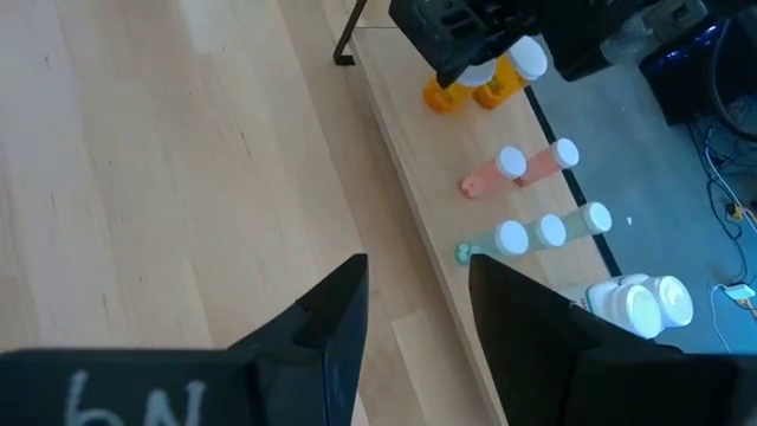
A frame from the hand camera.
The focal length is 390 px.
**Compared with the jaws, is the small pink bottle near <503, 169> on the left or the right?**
right

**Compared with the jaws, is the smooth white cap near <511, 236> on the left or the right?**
right

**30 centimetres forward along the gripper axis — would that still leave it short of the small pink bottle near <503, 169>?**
no

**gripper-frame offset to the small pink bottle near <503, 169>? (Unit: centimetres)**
9.0 centimetres to the right, then 2.0 centimetres down, then 20.5 centimetres forward

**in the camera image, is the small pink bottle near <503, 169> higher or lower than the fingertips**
higher

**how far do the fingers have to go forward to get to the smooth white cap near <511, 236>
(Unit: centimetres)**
16.6 centimetres

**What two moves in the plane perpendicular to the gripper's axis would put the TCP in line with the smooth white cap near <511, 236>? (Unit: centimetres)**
8.9 centimetres to the right, then 6.1 centimetres down

